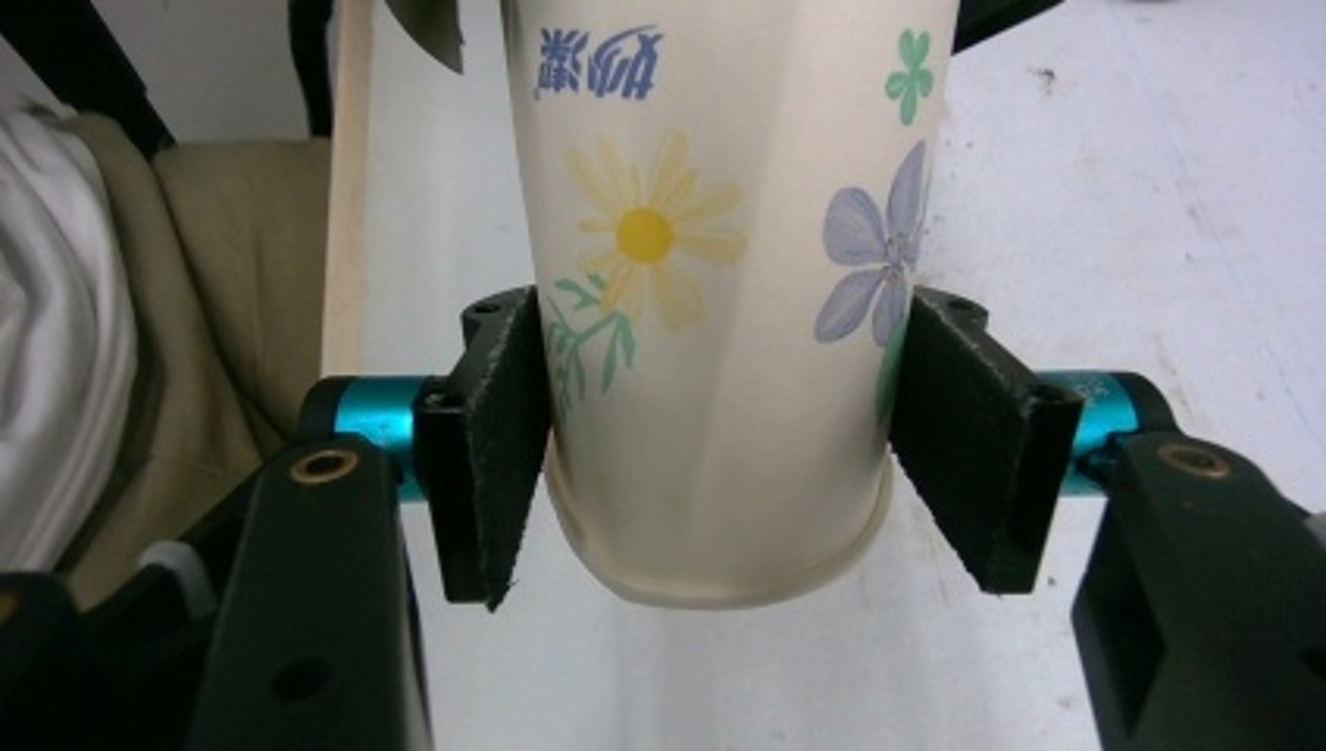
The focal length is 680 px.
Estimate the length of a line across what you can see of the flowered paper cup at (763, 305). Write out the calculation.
Real size ≈ 5.1 cm
Opposite edges: (539, 305), (908, 305)
Size in the image = 908 - 539 = 369 px
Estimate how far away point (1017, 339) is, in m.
0.224
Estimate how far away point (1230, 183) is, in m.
0.253
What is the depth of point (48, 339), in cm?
24.0
